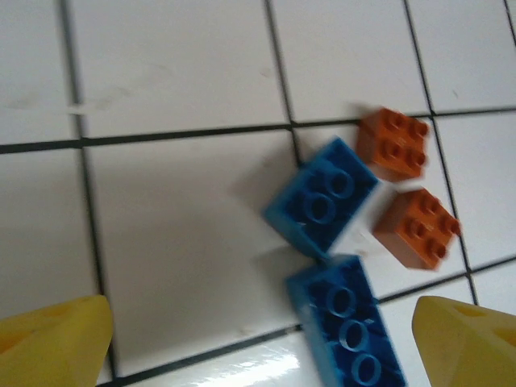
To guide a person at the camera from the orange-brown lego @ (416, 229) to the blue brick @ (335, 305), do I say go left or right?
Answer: left
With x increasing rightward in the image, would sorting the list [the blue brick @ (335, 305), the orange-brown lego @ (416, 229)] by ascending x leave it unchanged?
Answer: yes
